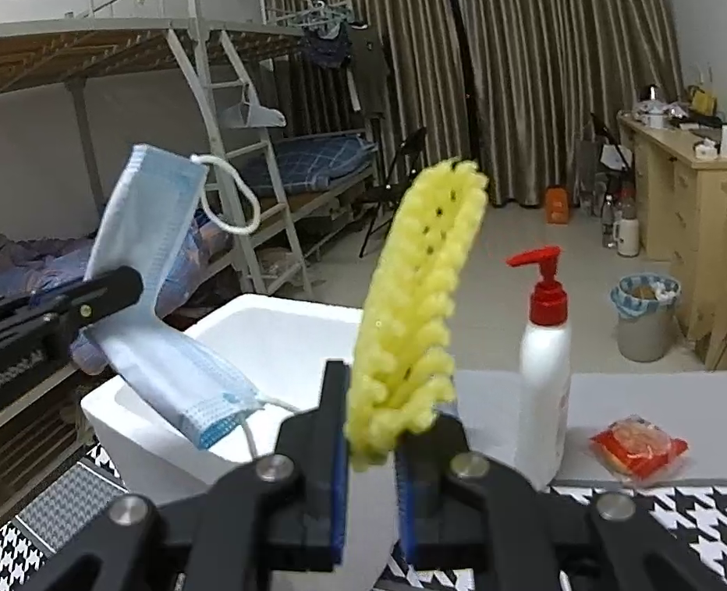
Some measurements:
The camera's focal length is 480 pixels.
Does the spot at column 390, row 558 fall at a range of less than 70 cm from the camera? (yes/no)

yes

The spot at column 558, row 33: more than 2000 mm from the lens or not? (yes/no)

yes

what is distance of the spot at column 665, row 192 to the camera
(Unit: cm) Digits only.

213.3

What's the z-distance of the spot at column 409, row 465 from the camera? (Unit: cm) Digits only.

8.6

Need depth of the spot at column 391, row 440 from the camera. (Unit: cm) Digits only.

9.3

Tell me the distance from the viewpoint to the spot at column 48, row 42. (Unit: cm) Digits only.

127.7

